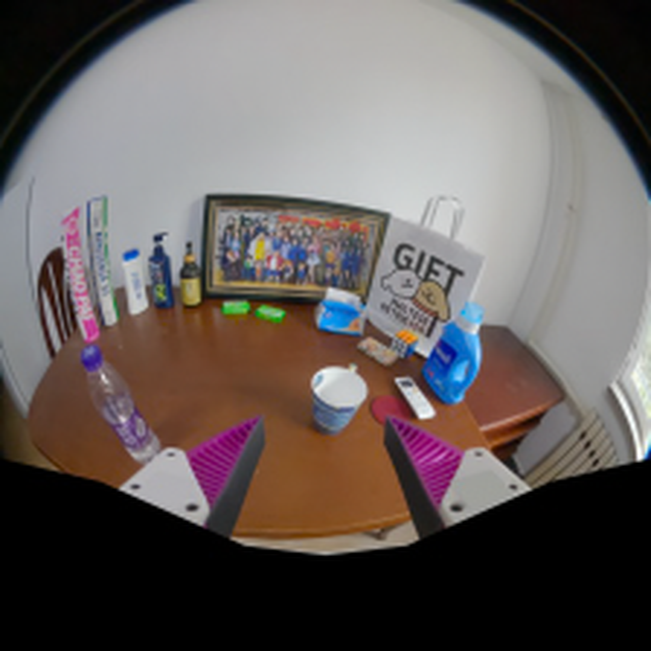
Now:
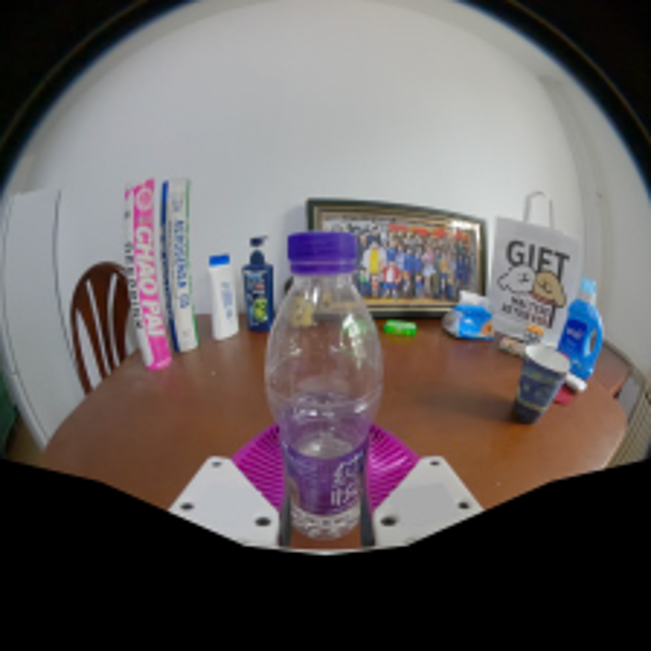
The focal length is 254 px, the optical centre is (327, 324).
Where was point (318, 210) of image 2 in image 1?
[214, 204]
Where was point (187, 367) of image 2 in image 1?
[107, 341]
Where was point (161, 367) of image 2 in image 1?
[93, 340]
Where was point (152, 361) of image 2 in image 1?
[87, 336]
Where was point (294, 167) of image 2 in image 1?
[202, 161]
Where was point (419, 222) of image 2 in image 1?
[313, 214]
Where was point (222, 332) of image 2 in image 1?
[134, 310]
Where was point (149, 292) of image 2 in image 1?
[80, 290]
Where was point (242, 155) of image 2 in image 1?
[162, 151]
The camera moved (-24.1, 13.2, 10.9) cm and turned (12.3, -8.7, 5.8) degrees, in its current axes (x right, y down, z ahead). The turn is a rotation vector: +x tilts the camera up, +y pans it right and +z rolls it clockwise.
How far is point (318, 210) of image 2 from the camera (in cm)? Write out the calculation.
Same point in image 1: (214, 204)
Lens distortion: too large to triangulate
Depth ≈ 65.7 cm
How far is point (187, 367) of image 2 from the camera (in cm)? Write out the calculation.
Same point in image 1: (107, 341)
Lens distortion: too large to triangulate
Depth ≈ 45.0 cm
